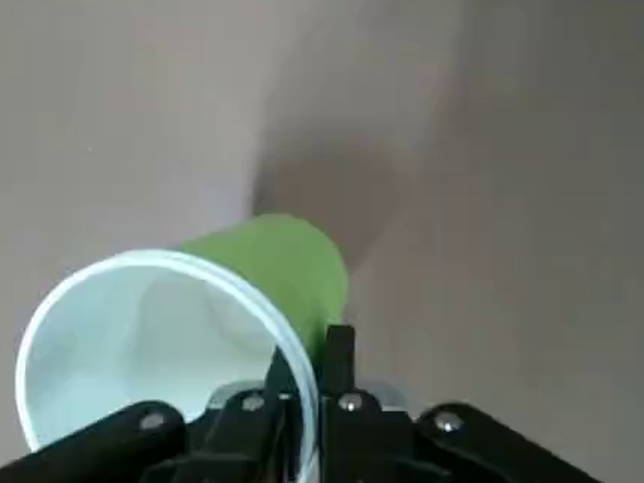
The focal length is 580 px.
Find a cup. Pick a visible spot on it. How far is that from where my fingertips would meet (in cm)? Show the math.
Where the fingertips would meet: at (320, 356), depth ≈ 15.6 cm
Cup: at (184, 323), depth ≈ 18.9 cm
Ahead = object depth - fingertip depth = 18.9 - 15.6 = 3.3 cm
Right of the fingertips ≈ -4.6 cm
Down from the fingertips ≈ 0.0 cm
Distance = sqrt(ahead^2 + right^2 + down^2) = sqrt(3.3^2 + (-4.6)^2 + 0.0^2) = 5.7 cm
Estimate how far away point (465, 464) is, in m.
0.095
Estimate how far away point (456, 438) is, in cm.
9.8
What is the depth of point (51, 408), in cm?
13.5
